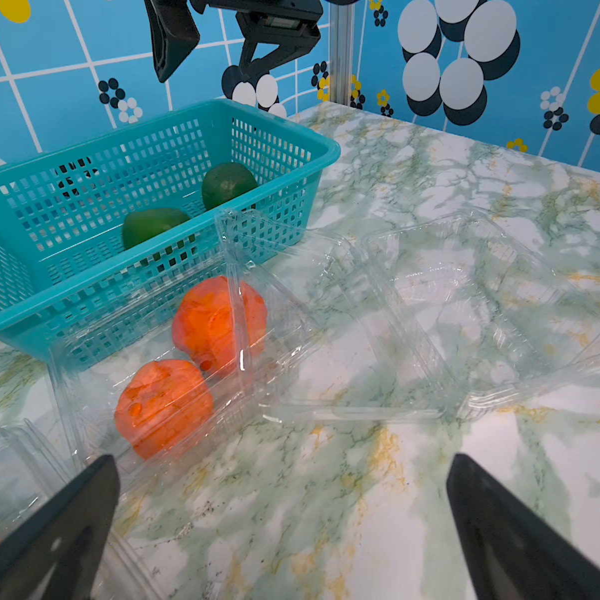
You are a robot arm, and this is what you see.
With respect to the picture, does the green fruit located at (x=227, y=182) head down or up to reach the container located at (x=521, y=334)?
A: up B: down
B
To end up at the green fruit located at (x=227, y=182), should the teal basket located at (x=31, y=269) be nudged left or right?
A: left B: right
B
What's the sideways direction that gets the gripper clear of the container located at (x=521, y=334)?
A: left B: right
A
